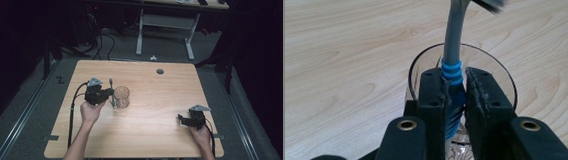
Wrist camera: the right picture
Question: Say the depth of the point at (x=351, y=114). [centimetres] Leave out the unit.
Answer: 24.5

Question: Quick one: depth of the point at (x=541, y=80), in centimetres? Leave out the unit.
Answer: 32.0

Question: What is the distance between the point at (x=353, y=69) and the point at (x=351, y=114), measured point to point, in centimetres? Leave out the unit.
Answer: 5.9

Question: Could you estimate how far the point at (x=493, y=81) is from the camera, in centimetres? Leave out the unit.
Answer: 9.5

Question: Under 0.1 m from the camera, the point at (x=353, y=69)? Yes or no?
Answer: No

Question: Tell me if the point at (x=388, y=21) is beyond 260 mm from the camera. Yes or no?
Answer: Yes

